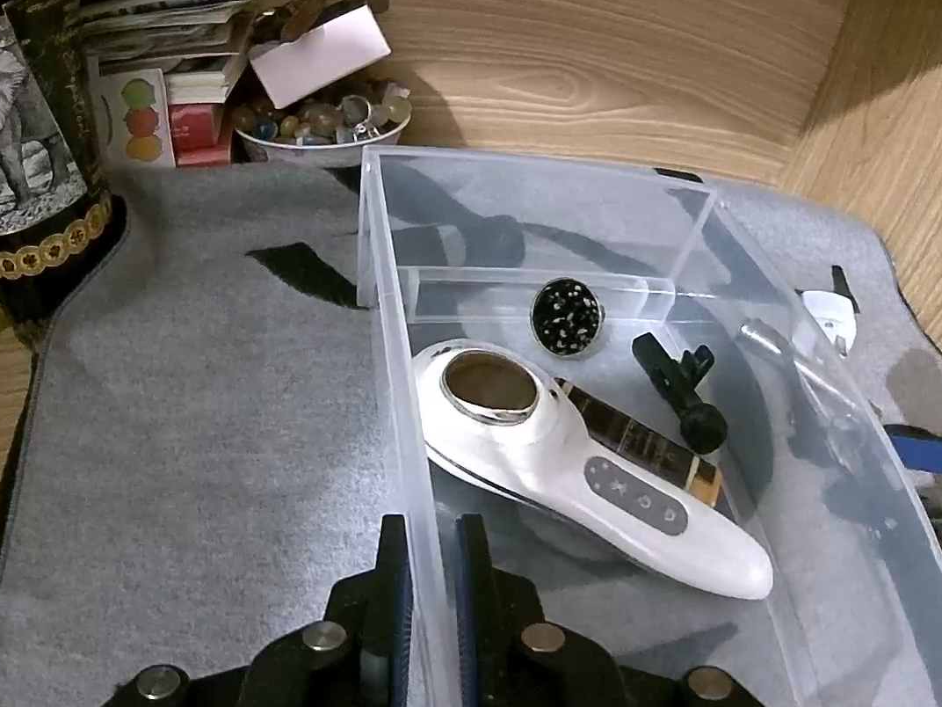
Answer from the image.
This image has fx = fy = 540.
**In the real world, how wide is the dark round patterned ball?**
around 3 cm

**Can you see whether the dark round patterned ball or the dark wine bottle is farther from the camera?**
the dark round patterned ball

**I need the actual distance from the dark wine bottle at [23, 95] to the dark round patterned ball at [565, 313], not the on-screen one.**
around 23 cm

